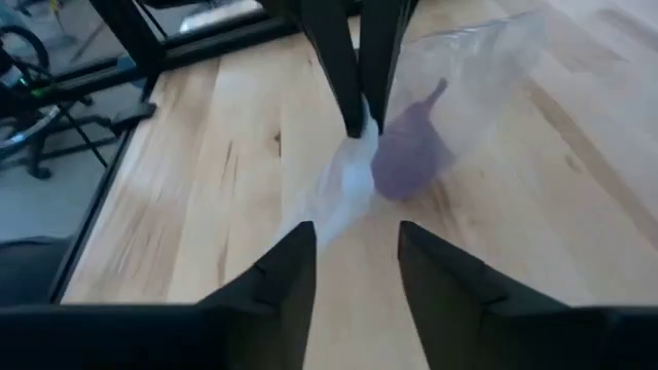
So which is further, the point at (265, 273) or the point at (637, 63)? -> the point at (637, 63)
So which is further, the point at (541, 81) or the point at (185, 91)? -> the point at (185, 91)
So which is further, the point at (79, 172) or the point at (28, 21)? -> the point at (28, 21)
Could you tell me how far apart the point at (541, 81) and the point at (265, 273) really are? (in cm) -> 31.4 centimeters
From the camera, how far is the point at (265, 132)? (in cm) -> 34.1 centimeters
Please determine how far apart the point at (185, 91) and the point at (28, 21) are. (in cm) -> 399.8 centimeters
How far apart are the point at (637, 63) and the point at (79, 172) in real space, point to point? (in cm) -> 201.3 centimeters
